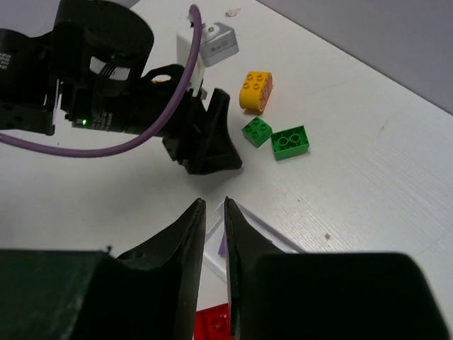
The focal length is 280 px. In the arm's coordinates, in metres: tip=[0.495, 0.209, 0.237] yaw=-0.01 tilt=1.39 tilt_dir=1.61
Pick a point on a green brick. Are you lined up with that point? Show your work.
Green brick: at (290, 143)
Spot straight below the gripper: (273, 270)
Gap right in the image ≈ 0.038 m
Gap up in the image ≈ 0.160 m
Image right, in the arm's axes = (cos(yaw), sin(yaw)) = (cos(-0.01), sin(-0.01)) = (1.000, -0.010)
Image up, in the arm's axes = (-sin(yaw), cos(yaw)) = (0.010, 1.000)
Move = gap right × image right + gap up × image up = 0.038 × (1.000, -0.010) + 0.160 × (0.010, 1.000) = (0.040, 0.160) m
Goal = tip + move = (0.495, 0.209) + (0.040, 0.160) = (0.535, 0.369) m
Length of the move = √(0.040² + 0.160²) = 0.165 m
Lined up (within 0.02 m)? 0.165 ≥ 0.02, so no
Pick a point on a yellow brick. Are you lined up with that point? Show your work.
Yellow brick: at (257, 86)
Spot straight below the gripper: (273, 270)
Gap right in the image ≈ 0.004 m
Gap up in the image ≈ 0.245 m
Image right, in the arm's axes = (cos(yaw), sin(yaw)) = (cos(-0.01), sin(-0.01)) = (1.000, -0.010)
Image up, in the arm's axes = (-sin(yaw), cos(yaw)) = (0.010, 1.000)
Move = gap right × image right + gap up × image up = 0.004 × (1.000, -0.010) + 0.245 × (0.010, 1.000) = (0.006, 0.245) m
Goal = tip + move = (0.495, 0.209) + (0.006, 0.245) = (0.501, 0.454) m
Length of the move = √(0.006² + 0.245²) = 0.245 m
Lined up (within 0.02 m)? 0.245 ≥ 0.02, so no
